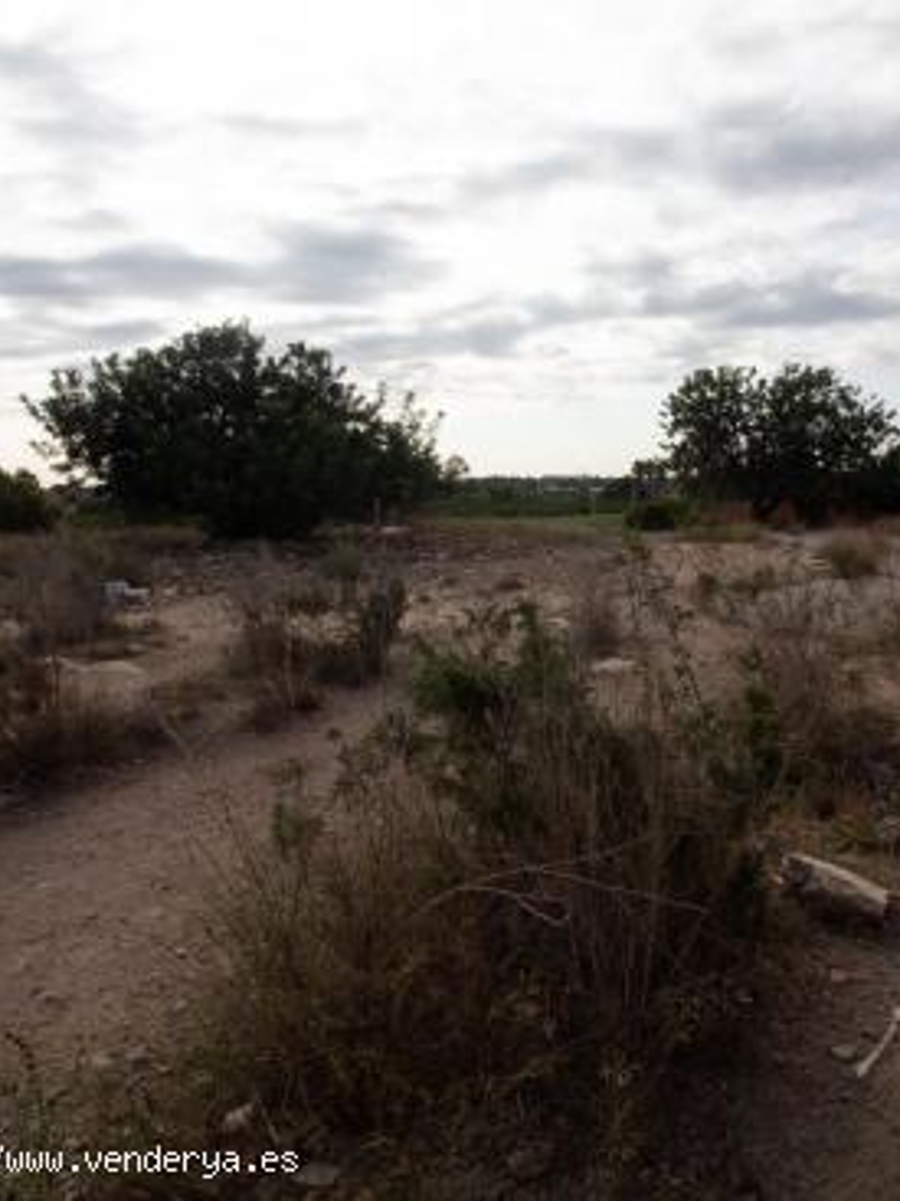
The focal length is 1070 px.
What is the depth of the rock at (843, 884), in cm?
304.3
